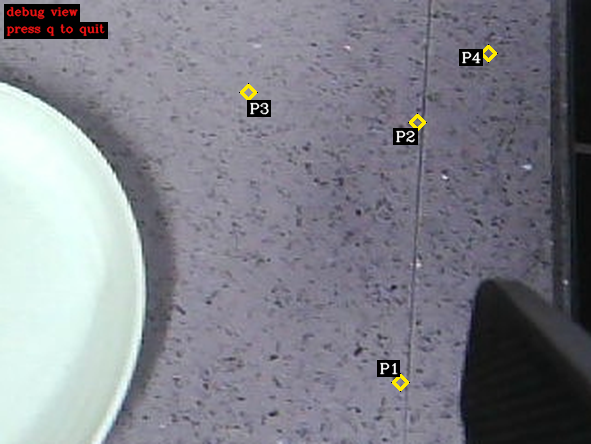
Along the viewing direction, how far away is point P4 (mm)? 404 mm
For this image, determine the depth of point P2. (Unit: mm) 391 mm
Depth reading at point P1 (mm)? 352 mm
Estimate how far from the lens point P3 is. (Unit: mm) 393 mm
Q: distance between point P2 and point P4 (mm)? 48 mm
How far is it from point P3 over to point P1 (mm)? 135 mm
